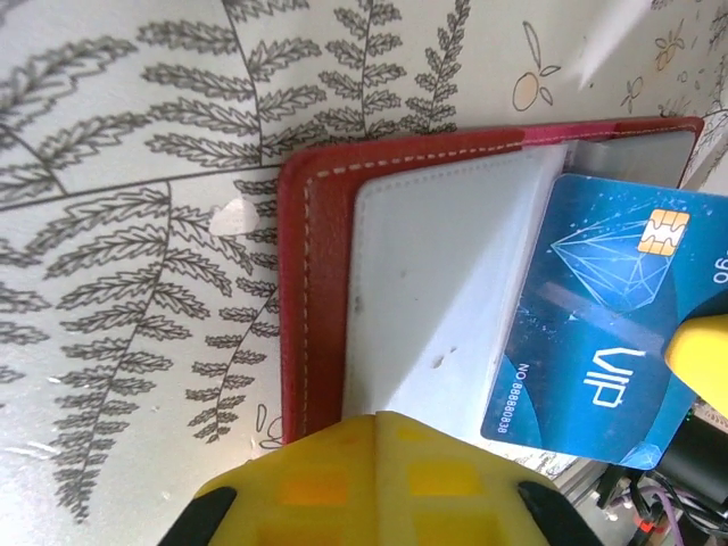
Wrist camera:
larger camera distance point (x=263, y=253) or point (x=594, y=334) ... Point (x=594, y=334)
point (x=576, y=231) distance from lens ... 11.0 centimetres
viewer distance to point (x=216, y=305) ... 7.0 centimetres
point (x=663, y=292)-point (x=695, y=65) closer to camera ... Point (x=663, y=292)
